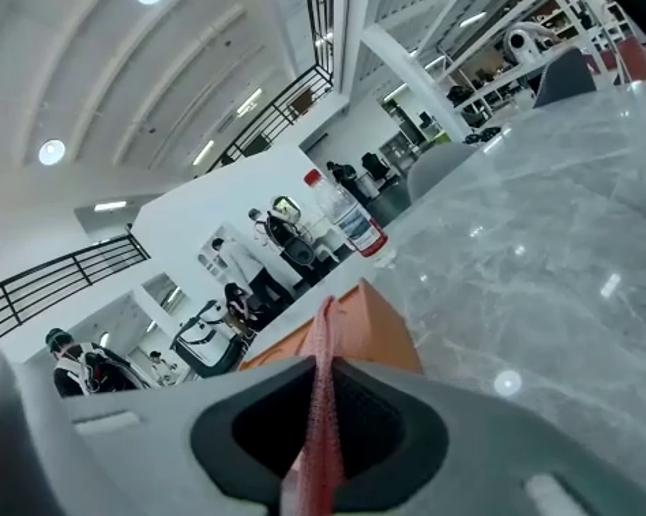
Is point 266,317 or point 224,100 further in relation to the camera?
point 224,100

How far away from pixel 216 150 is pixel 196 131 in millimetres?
830

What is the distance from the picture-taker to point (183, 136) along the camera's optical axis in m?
4.585

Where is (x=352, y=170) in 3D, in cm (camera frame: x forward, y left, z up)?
(483.4, -72.1, 216.7)

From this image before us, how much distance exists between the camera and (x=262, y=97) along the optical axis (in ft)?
14.589

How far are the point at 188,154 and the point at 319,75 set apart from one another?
4010 millimetres

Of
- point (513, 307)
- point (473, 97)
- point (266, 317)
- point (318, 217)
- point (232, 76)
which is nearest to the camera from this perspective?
point (513, 307)

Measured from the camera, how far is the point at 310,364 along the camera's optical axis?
0.096 metres

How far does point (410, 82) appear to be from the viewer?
2085mm

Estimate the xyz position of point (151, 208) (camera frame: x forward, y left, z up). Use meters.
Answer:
(3.421, 3.464, 0.978)

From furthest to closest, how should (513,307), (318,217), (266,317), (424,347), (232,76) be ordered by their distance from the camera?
1. (232,76)
2. (318,217)
3. (266,317)
4. (424,347)
5. (513,307)

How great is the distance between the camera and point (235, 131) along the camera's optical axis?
4715mm

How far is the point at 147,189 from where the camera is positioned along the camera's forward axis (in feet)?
14.363

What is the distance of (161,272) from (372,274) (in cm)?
481.1

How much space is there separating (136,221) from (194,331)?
2.742 metres

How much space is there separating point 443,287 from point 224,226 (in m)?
3.825

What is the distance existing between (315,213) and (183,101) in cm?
466.2

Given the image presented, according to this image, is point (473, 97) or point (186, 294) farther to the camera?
point (186, 294)

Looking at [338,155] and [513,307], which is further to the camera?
[338,155]

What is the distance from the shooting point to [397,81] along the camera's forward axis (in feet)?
13.192

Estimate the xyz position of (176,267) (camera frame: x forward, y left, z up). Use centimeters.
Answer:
(364.2, 293.6, -19.9)

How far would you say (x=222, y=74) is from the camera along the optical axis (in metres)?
3.902

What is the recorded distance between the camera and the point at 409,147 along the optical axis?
15.211 feet
